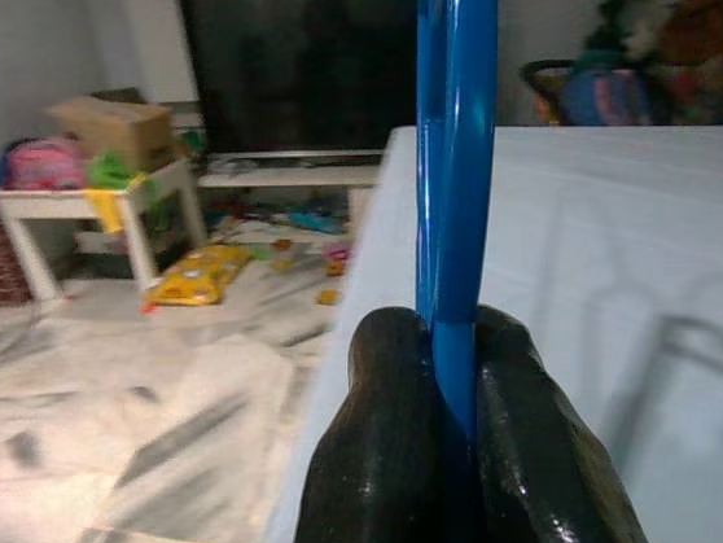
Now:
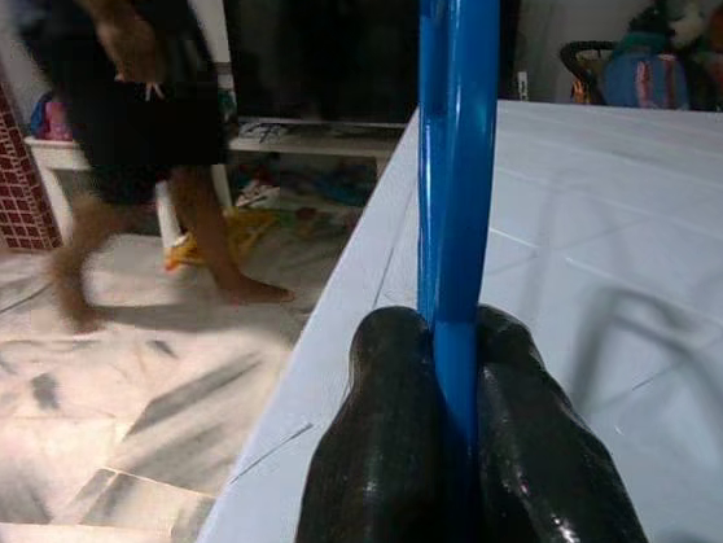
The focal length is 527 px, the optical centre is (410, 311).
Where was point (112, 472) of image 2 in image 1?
[100, 530]
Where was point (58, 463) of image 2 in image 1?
[43, 525]
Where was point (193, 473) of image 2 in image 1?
[187, 523]
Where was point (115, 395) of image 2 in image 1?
[99, 448]
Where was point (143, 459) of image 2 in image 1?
[133, 513]
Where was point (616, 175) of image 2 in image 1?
[597, 198]
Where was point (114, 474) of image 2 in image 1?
[103, 532]
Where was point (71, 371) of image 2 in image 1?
[51, 426]
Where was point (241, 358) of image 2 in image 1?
[228, 398]
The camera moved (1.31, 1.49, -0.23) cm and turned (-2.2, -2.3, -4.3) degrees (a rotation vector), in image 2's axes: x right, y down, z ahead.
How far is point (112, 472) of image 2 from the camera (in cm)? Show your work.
Match in image 1: (100, 530)
Lens distortion: small
Corrected for the turn = (100, 530) rotated by (2.2, 2.3, 4.3) degrees = (118, 480)
Shift in y = 480 - 472 = 8 px, too small to triangulate
Depth by eye ≈ 101.1 cm
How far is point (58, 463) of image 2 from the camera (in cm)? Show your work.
Match in image 1: (43, 525)
Lens distortion: small
Corrected for the turn = (43, 525) rotated by (2.2, 2.3, 4.3) degrees = (65, 470)
Shift in x = 65 - 58 = 7 px, too small to triangulate
Depth by eye ≈ 102.3 cm
